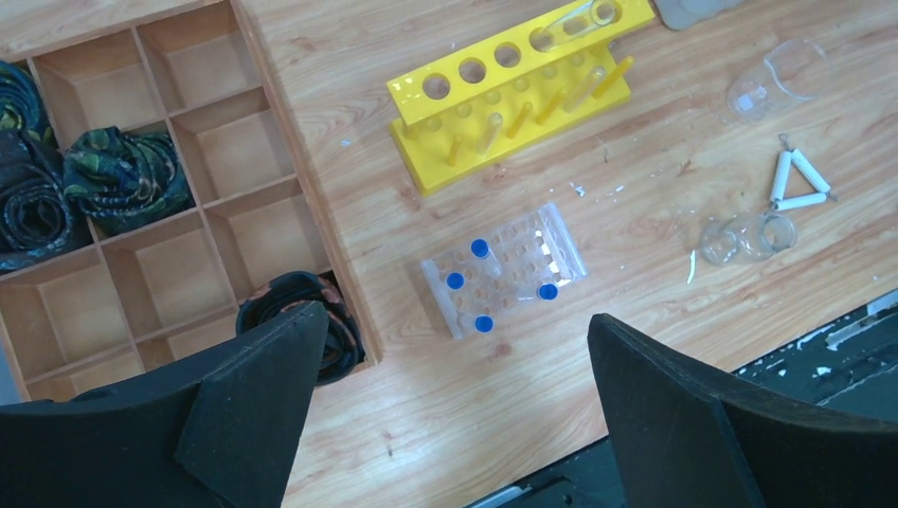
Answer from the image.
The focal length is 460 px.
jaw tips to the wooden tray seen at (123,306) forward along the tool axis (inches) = 4.6
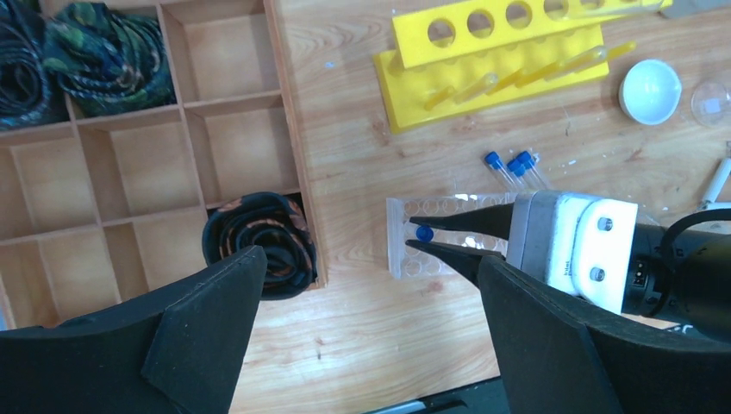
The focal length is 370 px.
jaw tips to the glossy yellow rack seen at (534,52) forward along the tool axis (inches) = 10.9
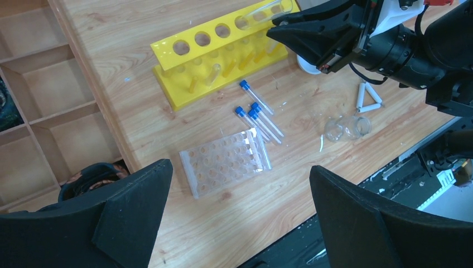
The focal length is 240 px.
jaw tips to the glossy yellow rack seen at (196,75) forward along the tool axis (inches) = 9.8
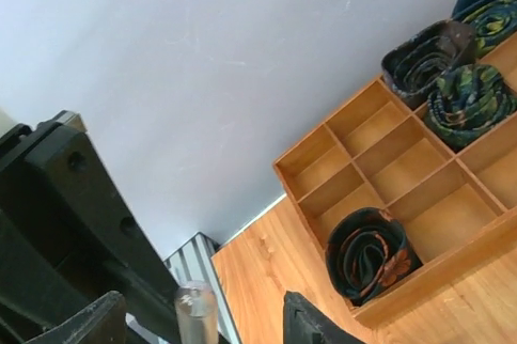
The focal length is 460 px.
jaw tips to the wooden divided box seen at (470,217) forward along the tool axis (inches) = 9.7
